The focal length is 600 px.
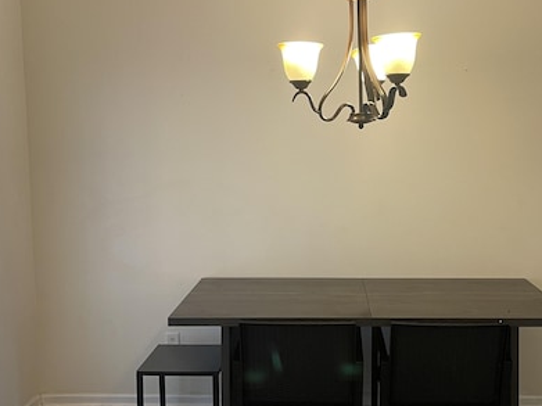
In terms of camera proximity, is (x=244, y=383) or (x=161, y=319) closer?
(x=244, y=383)

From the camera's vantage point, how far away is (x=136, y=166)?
3.34m

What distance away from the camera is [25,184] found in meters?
3.37

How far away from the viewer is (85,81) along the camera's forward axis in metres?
3.33

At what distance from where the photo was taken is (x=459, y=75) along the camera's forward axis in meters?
3.12

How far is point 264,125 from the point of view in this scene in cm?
326

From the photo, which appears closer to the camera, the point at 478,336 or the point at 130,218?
the point at 478,336

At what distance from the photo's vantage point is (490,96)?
10.2ft

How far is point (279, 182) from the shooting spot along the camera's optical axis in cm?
328

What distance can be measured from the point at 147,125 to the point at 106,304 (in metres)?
1.03

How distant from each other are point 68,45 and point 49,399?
6.50ft

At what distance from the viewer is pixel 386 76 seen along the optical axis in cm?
205

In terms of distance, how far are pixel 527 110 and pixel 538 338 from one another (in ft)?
4.15

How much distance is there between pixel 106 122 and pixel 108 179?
12.1 inches

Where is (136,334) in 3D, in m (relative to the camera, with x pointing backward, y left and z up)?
(-3.45, 0.75, -0.74)

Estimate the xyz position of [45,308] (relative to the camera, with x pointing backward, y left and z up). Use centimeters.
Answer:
(-347, 125, -59)

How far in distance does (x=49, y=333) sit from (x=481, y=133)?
2.64 meters

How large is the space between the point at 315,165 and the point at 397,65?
52.1 inches

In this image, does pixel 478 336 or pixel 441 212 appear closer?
pixel 478 336

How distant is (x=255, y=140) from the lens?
327 cm

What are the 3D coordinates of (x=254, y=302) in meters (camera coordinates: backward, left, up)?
(-2.86, 0.07, -0.47)
